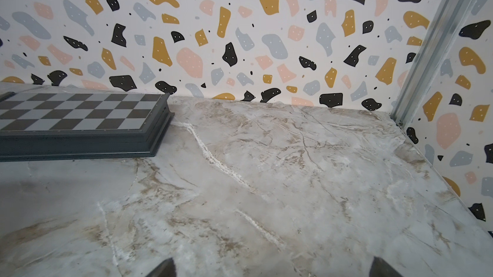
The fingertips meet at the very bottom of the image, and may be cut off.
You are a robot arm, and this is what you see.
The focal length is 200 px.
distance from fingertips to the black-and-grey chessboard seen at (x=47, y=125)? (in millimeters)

357 mm away.

